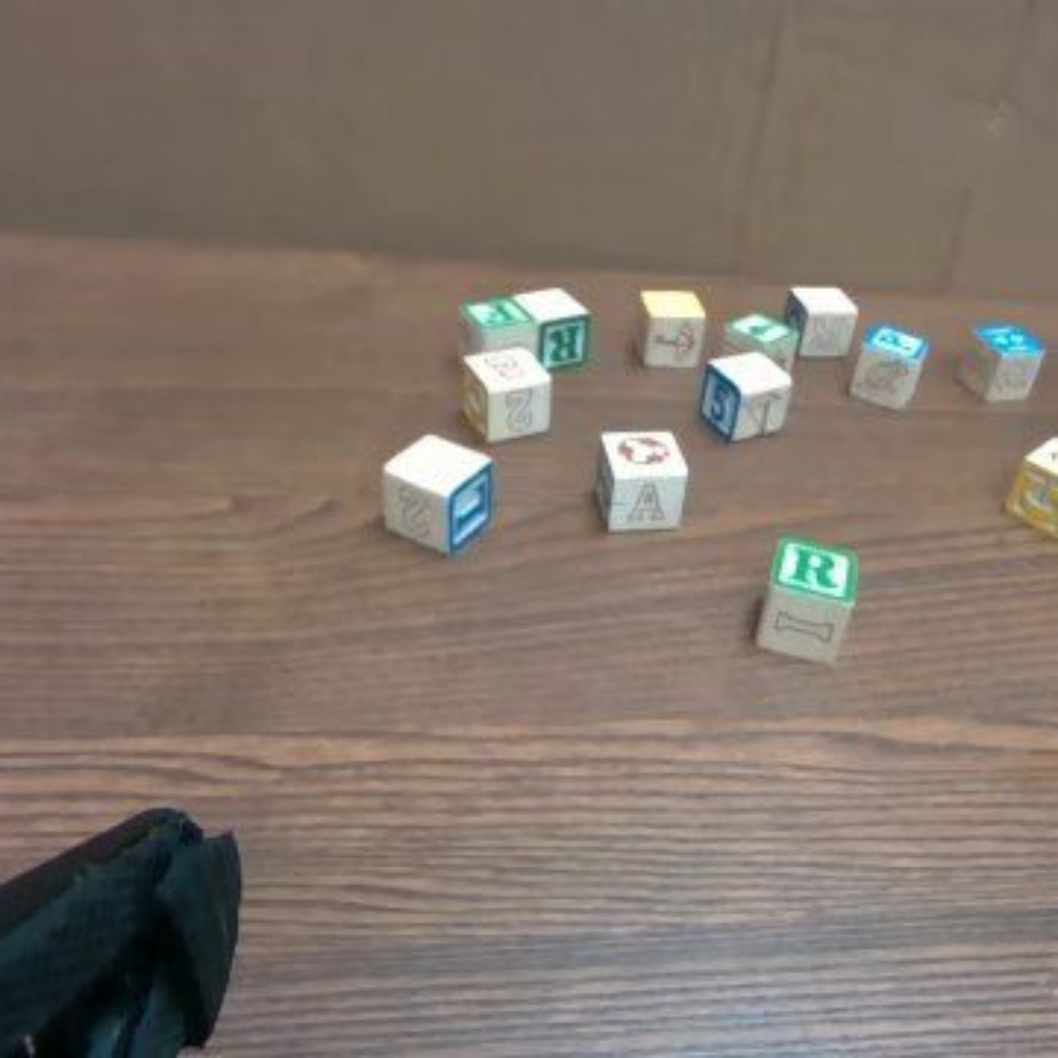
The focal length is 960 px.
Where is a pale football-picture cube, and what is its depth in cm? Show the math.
Position in the image: (439, 474)
Edge pixels: (384, 474), (489, 513)
Size in pixels = √((489 − 384)² + (513 − 474)²) = 112 px
Physical size ≈ 4.2 cm
Distance = focal length × physical size / size in pixels = 960 × 4.2 / 112 = 36.0 cm
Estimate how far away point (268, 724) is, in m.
0.294
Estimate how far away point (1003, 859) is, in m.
0.290
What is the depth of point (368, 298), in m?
0.533
